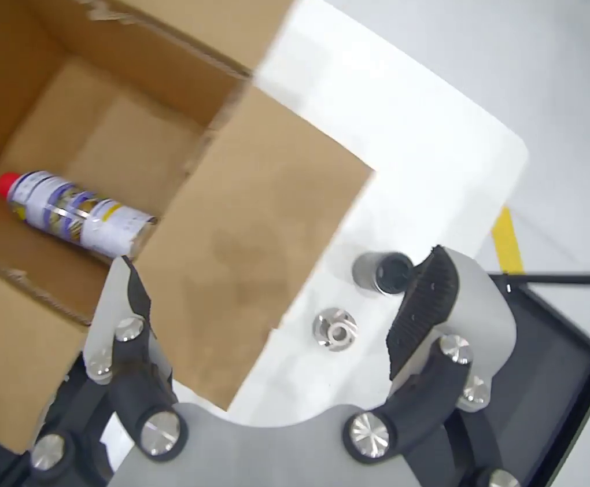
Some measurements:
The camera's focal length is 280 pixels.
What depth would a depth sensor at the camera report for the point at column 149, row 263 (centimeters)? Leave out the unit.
19.4
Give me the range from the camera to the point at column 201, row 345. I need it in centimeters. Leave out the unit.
20.1
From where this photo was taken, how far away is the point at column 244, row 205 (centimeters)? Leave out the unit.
20.7
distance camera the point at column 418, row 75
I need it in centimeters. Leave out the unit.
40.1
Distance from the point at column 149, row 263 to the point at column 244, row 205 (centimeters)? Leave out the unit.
8.2
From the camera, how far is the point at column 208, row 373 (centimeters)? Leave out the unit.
20.3
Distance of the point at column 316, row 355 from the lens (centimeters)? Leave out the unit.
36.8
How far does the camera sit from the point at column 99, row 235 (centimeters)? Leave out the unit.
27.4
